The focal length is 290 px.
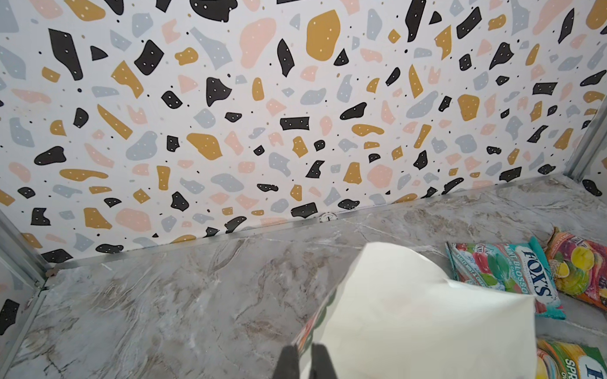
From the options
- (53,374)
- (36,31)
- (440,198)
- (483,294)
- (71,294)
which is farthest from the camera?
(440,198)

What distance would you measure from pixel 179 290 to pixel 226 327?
117mm

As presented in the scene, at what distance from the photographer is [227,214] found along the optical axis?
0.610 metres

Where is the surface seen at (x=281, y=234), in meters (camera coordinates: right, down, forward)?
(-0.045, 0.088, 0.598)

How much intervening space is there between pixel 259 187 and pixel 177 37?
27.4 centimetres

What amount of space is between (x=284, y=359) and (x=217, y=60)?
0.442 meters

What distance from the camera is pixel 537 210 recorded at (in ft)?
1.997

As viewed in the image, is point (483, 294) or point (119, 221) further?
point (119, 221)

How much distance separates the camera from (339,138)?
0.562 metres

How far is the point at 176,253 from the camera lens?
575 millimetres

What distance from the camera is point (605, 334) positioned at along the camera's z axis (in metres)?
0.417

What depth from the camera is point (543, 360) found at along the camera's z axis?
366 millimetres

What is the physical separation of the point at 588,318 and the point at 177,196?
2.312ft

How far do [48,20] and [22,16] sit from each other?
0.086ft

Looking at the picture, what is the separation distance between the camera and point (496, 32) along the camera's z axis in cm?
50.2

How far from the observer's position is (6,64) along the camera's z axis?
39.4cm

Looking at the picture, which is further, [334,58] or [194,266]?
[194,266]

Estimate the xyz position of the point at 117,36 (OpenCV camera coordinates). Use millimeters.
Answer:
(-248, -190, 403)

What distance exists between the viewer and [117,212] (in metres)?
0.554

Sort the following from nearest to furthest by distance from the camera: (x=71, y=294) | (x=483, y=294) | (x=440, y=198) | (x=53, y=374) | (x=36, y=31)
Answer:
1. (x=483, y=294)
2. (x=36, y=31)
3. (x=53, y=374)
4. (x=71, y=294)
5. (x=440, y=198)

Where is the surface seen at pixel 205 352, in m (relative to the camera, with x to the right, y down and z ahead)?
(-0.145, 0.225, 0.432)

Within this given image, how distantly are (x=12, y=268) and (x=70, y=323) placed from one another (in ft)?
0.567

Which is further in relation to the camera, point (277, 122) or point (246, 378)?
point (277, 122)
